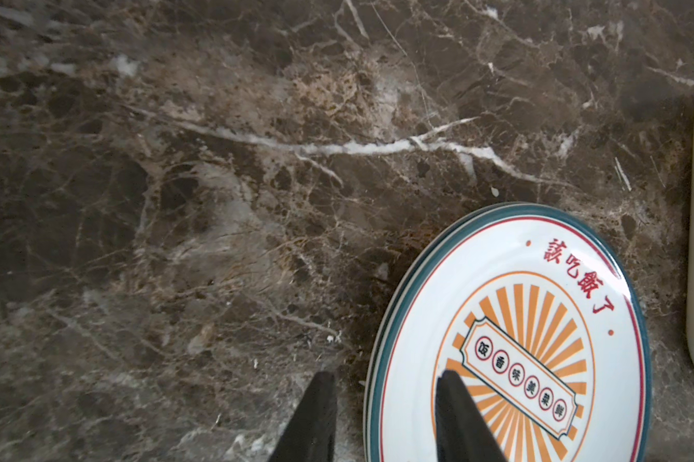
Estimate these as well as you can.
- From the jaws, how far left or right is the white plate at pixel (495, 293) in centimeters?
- 6.2 cm to the right
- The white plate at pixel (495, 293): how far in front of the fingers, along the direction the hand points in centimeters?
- around 8.6 cm
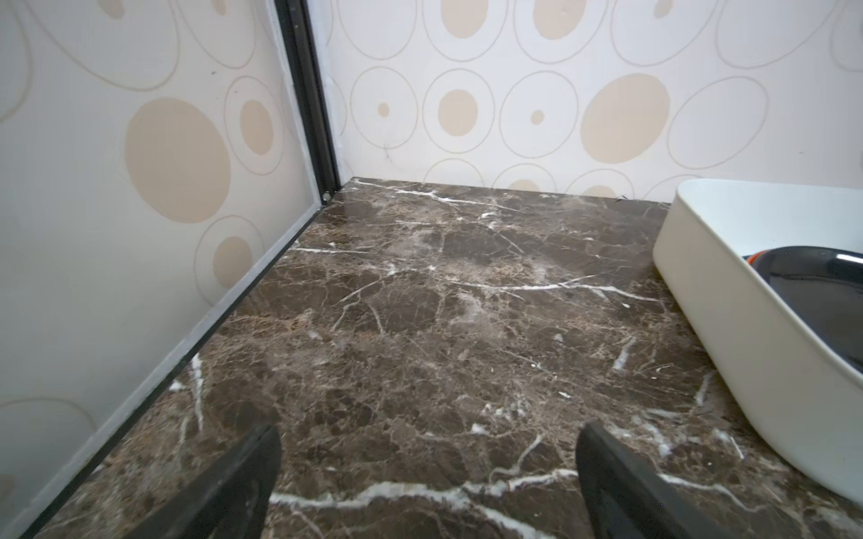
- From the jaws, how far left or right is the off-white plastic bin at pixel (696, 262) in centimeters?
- 22.6 cm to the right
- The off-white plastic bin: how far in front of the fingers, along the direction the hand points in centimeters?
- around 16.2 cm
